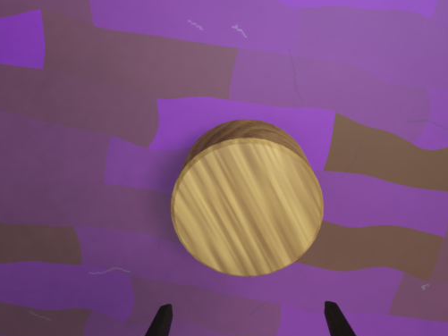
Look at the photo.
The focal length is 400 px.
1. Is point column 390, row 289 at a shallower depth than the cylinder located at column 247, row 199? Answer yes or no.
No.
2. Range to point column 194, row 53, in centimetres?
Close to 14.9 cm.
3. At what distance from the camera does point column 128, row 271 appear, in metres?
Close to 0.183 m.
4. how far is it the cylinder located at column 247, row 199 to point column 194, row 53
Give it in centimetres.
Looks like 5.9 cm.
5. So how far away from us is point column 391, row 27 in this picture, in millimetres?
Estimated at 143 mm.
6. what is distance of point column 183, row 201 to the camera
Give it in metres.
About 0.136 m.
